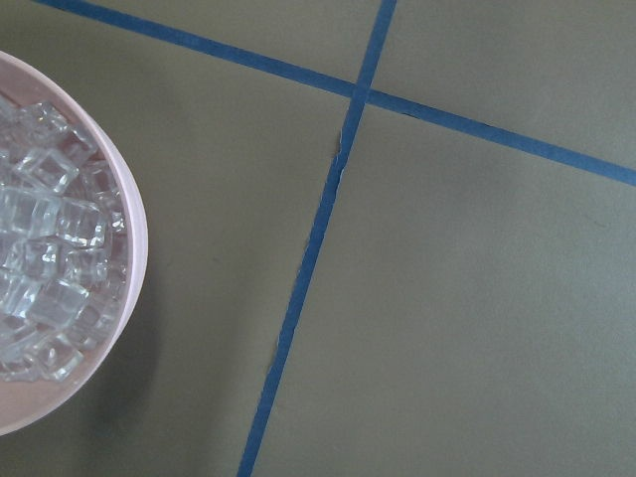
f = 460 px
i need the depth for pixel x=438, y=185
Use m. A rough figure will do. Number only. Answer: 0.32
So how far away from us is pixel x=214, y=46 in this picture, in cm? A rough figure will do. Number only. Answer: 31
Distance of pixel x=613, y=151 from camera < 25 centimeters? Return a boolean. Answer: false
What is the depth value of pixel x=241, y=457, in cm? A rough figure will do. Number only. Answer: 33
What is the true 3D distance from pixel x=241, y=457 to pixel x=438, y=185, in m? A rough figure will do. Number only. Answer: 0.24
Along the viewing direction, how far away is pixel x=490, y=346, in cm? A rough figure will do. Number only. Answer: 32
